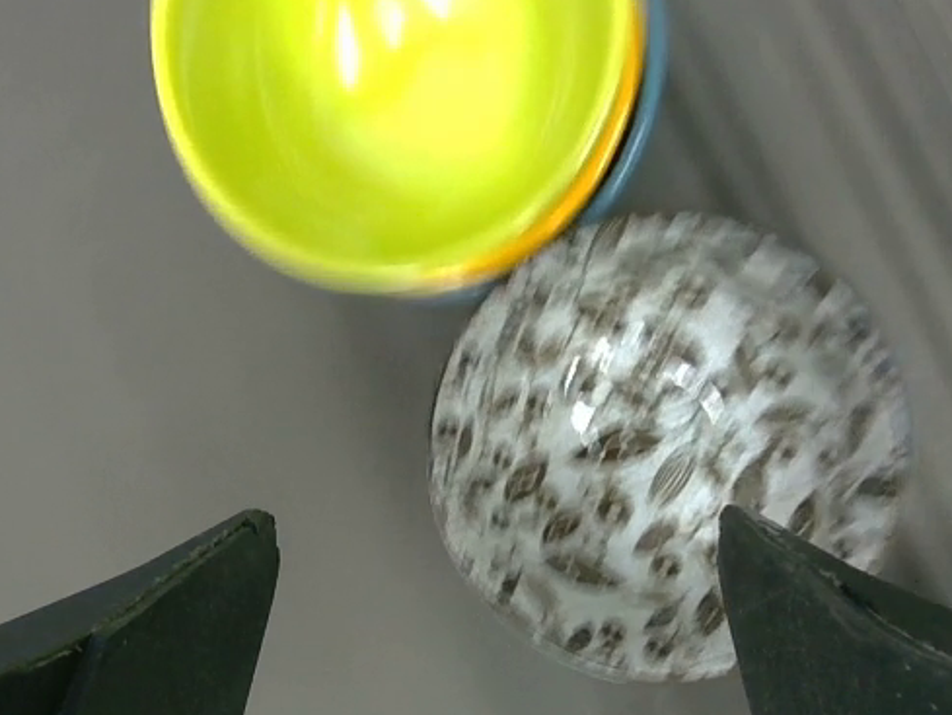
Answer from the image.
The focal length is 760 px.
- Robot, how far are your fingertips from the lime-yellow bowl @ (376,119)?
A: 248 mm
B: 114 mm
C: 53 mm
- B
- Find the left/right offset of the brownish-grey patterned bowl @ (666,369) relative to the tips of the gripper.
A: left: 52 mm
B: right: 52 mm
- B
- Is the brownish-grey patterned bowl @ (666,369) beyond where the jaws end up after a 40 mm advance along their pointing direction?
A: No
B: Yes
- B
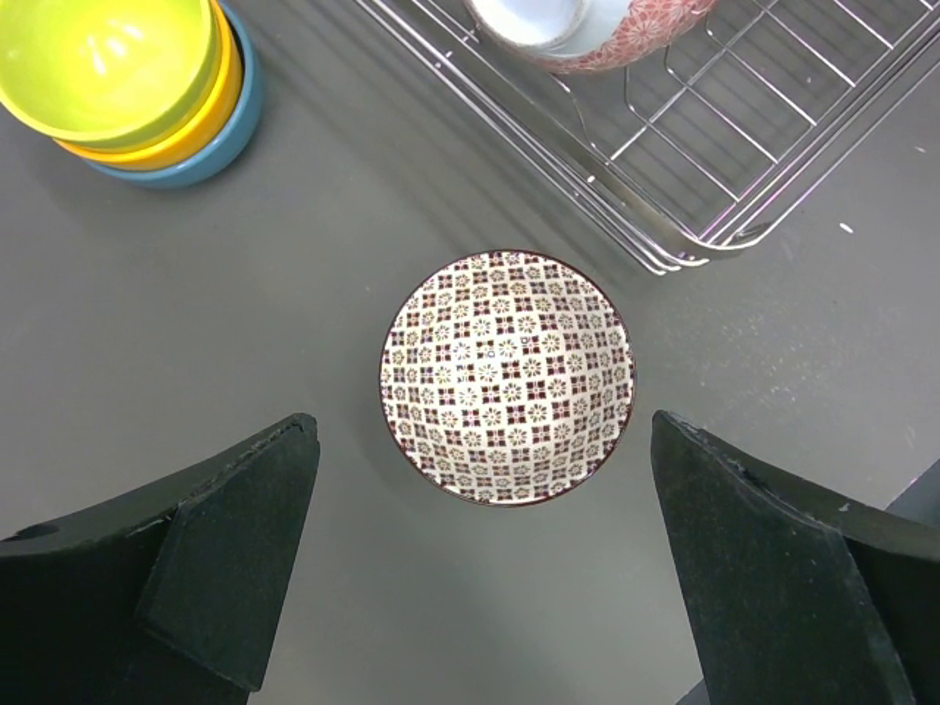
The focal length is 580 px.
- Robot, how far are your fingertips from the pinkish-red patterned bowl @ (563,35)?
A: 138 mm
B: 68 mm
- A
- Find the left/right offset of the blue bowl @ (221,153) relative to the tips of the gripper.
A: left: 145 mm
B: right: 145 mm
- A
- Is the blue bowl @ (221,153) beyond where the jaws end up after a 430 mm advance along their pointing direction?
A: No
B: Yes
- A
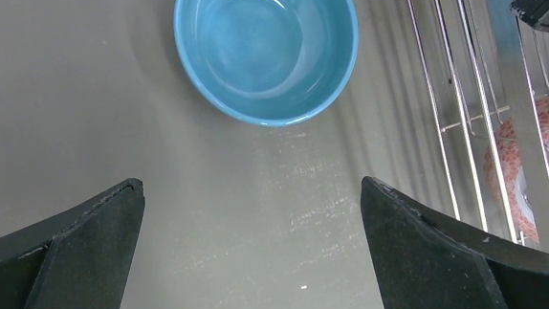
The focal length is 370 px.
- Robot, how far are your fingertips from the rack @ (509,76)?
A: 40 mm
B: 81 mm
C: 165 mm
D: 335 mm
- C
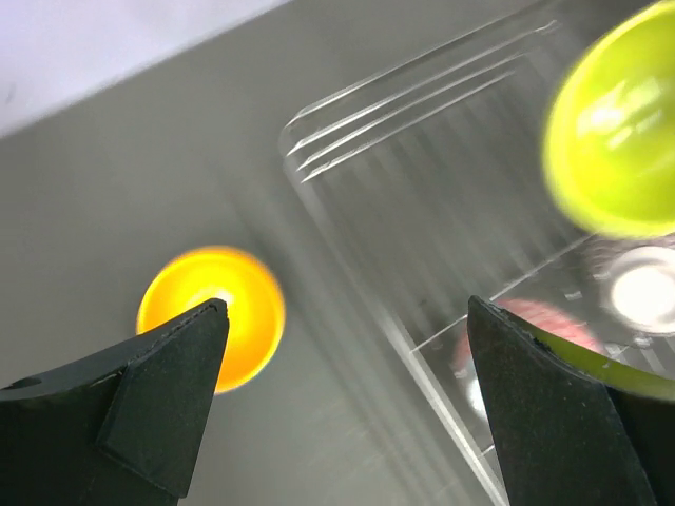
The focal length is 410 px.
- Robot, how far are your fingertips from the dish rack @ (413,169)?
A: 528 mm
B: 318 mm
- B
